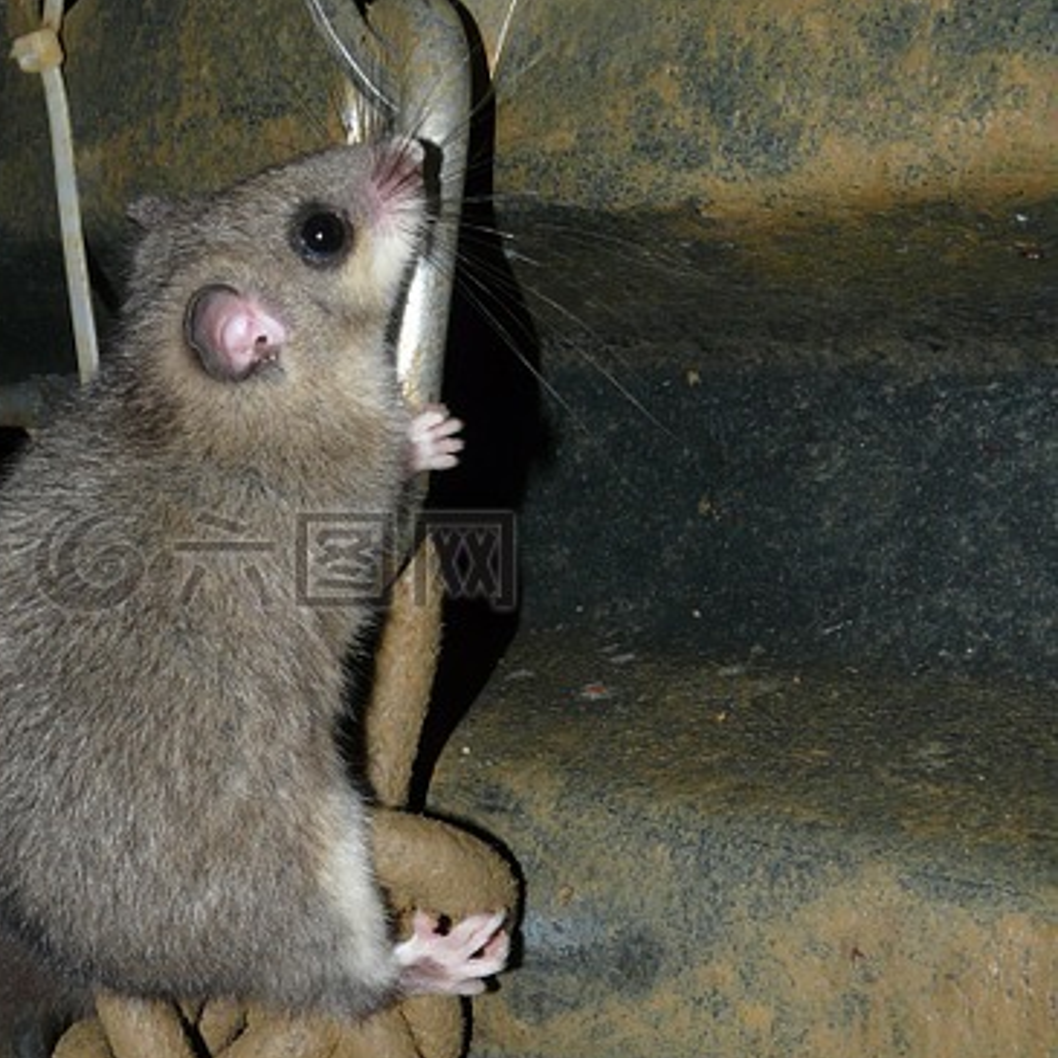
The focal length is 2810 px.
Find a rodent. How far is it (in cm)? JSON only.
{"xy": [195, 618], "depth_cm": 44.6}
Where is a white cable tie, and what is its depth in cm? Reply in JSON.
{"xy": [50, 39], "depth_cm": 45.0}
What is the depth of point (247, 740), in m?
0.437
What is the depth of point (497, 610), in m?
0.467
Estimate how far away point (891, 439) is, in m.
0.417
